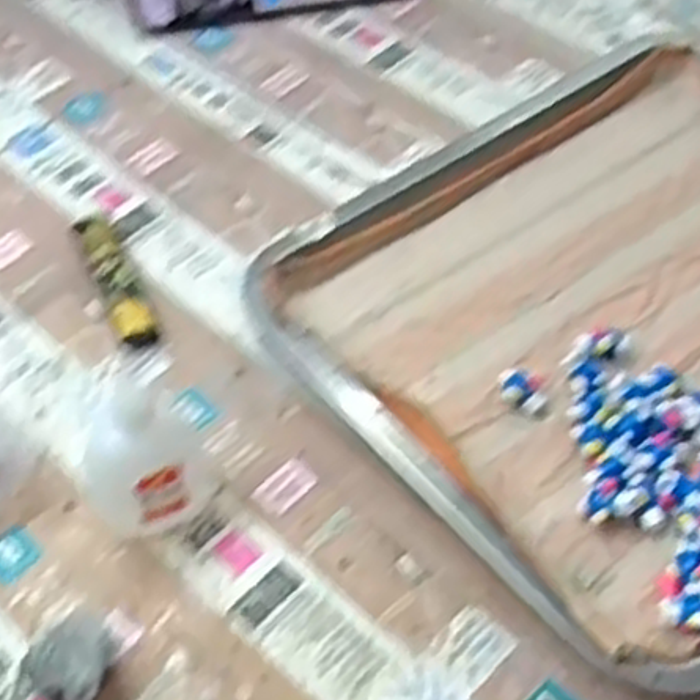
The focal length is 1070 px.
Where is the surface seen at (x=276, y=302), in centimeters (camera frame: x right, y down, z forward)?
(-3.3, -2.1, 47.2)

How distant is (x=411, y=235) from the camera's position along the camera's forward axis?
20.17 inches

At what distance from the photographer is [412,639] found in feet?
1.299

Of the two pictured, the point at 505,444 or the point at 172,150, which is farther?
the point at 172,150

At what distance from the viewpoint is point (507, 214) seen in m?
0.529

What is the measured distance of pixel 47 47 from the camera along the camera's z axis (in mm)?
604

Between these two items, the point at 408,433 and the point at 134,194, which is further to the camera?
the point at 134,194

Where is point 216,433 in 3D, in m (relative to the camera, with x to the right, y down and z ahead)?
(-0.056, 0.035, 0.450)

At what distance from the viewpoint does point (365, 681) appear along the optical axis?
383mm

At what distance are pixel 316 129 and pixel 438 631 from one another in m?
0.283

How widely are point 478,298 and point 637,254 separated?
3.45 inches

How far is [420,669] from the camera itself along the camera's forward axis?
1.273 feet

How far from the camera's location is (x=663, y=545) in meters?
0.418

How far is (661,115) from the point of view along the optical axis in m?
0.576

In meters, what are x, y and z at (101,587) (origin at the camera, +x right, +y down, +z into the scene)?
(-0.095, 0.090, 0.401)

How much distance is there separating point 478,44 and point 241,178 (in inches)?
6.62

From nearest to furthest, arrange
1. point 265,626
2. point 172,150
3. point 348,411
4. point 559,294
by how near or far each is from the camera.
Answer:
point 265,626 < point 348,411 < point 559,294 < point 172,150

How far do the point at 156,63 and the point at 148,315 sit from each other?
19.2 cm

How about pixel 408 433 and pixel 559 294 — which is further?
pixel 559 294

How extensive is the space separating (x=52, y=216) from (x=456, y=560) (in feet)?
0.855

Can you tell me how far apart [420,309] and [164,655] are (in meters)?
0.193

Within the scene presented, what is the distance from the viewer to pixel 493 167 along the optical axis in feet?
1.786

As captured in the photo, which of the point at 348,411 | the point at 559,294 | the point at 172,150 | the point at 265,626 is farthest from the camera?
the point at 172,150
